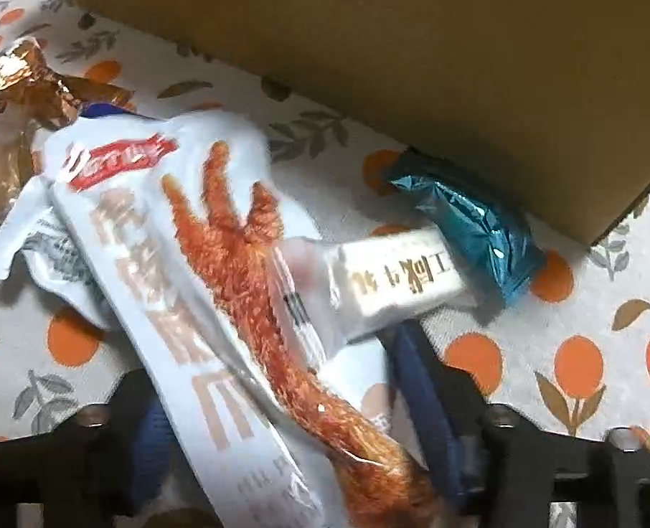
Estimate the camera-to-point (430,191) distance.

0.13 m

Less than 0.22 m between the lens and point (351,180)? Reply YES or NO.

YES

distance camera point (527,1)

0.09 m

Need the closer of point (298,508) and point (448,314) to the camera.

point (298,508)

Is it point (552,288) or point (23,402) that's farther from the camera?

point (552,288)

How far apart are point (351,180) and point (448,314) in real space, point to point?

0.06 m

